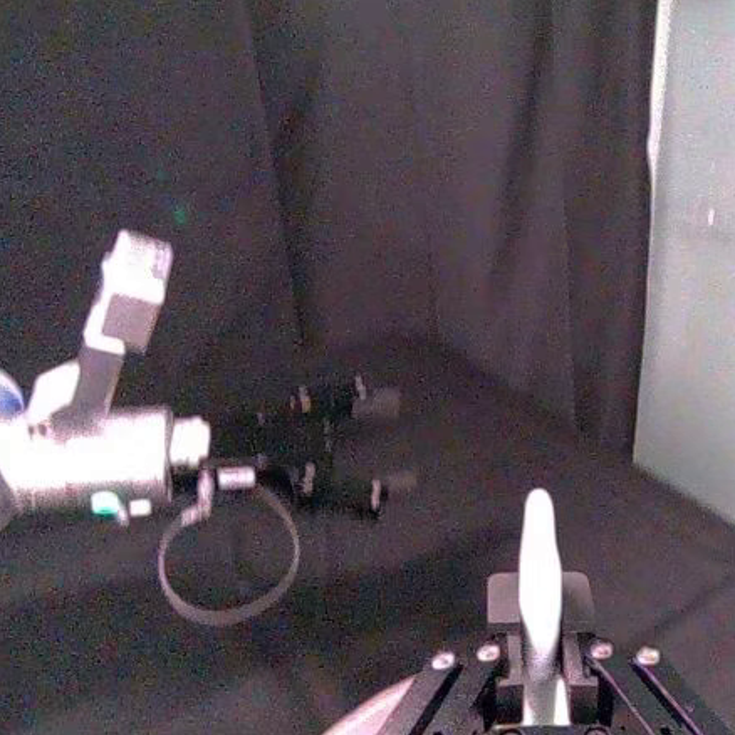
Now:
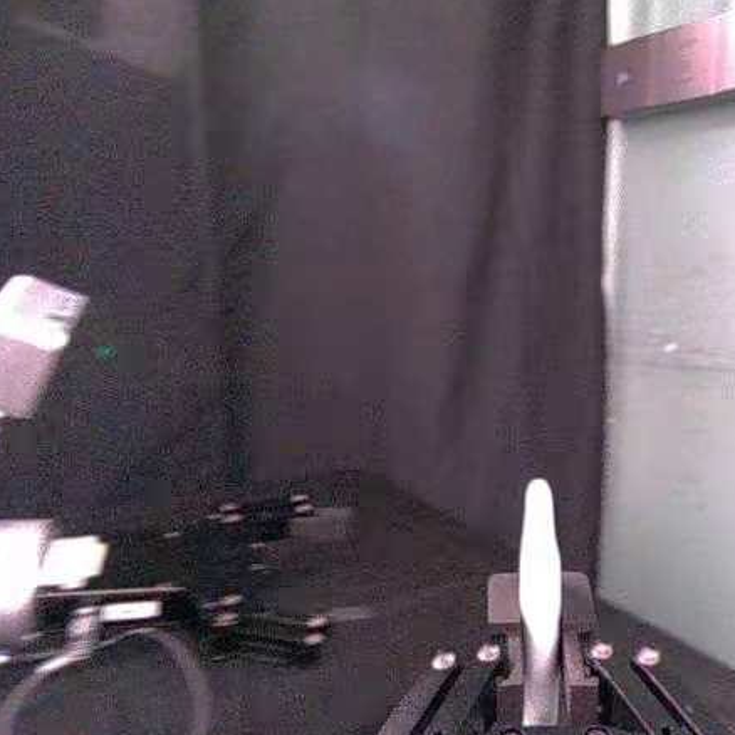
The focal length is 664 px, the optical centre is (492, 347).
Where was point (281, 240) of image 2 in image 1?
[328, 122]
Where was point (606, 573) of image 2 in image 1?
[642, 428]
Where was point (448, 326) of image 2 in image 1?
[493, 198]
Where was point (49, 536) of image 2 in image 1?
[170, 420]
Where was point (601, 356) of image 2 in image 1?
[642, 225]
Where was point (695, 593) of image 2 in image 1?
[721, 445]
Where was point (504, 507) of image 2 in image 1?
[546, 369]
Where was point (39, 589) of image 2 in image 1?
[169, 466]
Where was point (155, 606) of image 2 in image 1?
[253, 472]
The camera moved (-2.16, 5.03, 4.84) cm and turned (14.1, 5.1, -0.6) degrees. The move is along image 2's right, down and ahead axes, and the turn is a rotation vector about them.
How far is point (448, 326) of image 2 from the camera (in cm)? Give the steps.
Match in image 1: (493, 198)
Lens distortion: small
Without the rotation = (493, 198) rotated by (-14.1, -5.1, 0.6) degrees = (435, 363)
Parallax in y = 363 − 326 = 37 px
Pixels from centre = 363 − 347 = 16 px
Depth = (focal length × move down − pixels from centre × move ahead) / parallax = (664 × 5.03 − 16 × 4.84) / 37 = (3339.92 − 77.44) / 37 = 3262.48 / 37 = 88.2 cm
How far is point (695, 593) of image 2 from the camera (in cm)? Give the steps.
Match in image 1: (721, 445)
Lens distortion: small
Without the rotation = (721, 445) rotated by (-14.1, -5.1, 0.6) degrees = (668, 619)
Parallax in x = 668 − 695 = -27 px
Pixels from centre = 668 − 492 = 176 px
Depth = (focal length × move right − pixels from centre × move ahead) / parallax = (664 × (-2.16) − 176 × 4.84) / (-27) = (-1434.24 − 851.84) / (-27) = -2286.08 / (-27) = 84.7 cm
